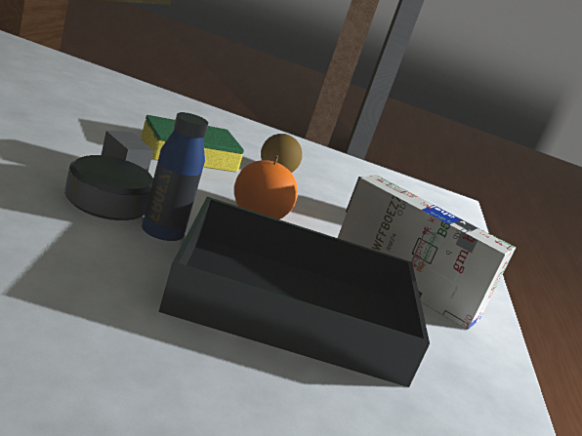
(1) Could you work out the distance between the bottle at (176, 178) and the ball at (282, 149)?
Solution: Roughly 28.6 cm.
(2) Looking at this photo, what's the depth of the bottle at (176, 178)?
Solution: Roughly 64.8 cm.
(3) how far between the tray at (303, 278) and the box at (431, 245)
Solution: Roughly 13.9 cm.
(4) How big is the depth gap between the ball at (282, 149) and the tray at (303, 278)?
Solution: Roughly 22.8 cm.
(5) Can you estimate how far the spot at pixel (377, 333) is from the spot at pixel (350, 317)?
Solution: Roughly 2.6 cm.
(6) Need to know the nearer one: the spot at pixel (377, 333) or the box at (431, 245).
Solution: The spot at pixel (377, 333).
